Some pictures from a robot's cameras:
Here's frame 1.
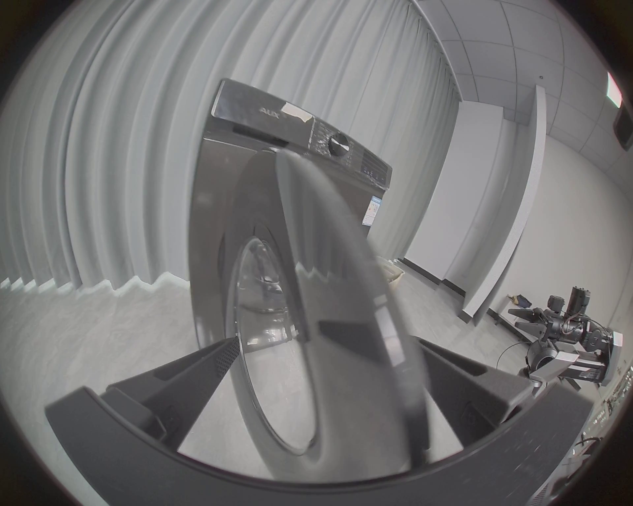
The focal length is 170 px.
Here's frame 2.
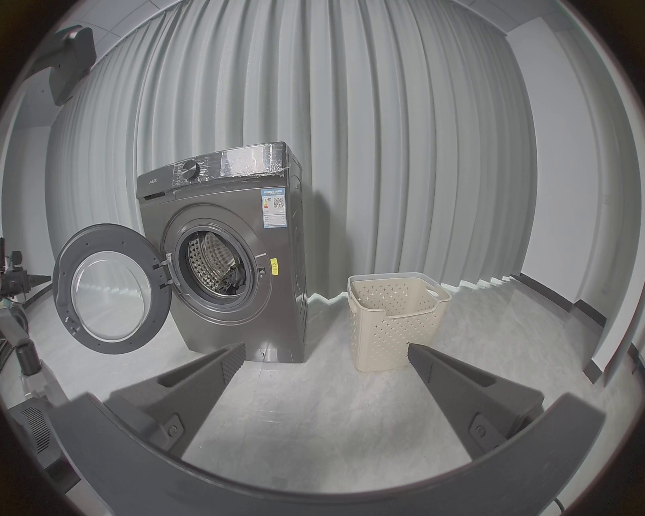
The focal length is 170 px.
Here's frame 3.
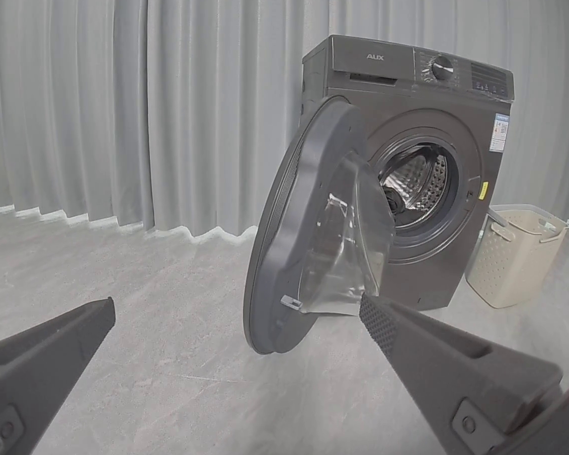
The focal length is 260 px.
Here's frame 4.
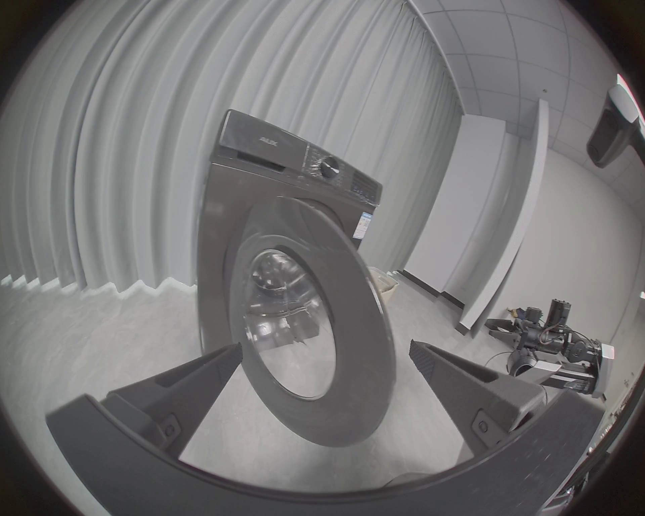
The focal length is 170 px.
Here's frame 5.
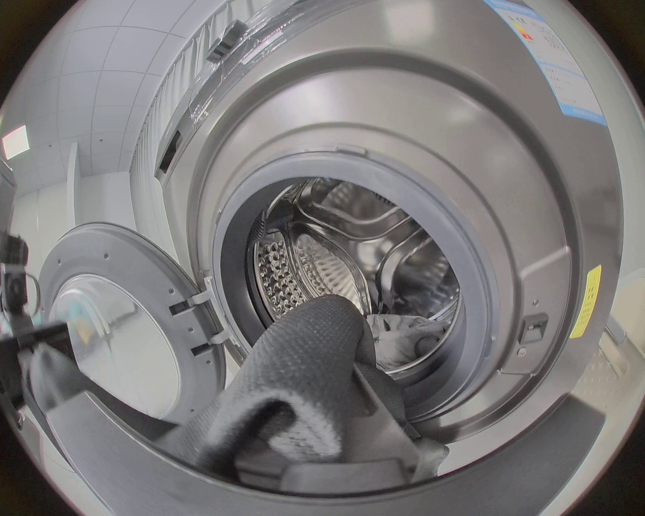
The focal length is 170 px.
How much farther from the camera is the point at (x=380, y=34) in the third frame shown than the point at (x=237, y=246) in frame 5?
2 ft.
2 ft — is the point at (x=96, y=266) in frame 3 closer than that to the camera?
No.
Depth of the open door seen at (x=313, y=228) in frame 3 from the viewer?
Around 1 ft.
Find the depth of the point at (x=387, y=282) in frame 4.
Around 4 ft.
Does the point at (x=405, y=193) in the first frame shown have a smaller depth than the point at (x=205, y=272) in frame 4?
No.
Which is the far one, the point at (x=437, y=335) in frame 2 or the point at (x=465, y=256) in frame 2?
The point at (x=465, y=256) in frame 2.
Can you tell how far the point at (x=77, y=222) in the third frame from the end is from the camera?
Around 4 ft.
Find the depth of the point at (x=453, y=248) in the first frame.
Around 7 ft.
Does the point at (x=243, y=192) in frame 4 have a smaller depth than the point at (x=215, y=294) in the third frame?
Yes.
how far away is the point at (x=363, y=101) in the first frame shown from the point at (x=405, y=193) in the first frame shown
Around 4 ft.
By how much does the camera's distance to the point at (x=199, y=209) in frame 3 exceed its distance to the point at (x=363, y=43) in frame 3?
Around 2 ft.
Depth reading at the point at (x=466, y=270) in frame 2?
Around 4 ft.
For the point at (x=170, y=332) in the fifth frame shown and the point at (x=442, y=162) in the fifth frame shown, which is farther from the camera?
The point at (x=170, y=332) in the fifth frame shown.
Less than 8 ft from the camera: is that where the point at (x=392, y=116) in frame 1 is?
Yes.
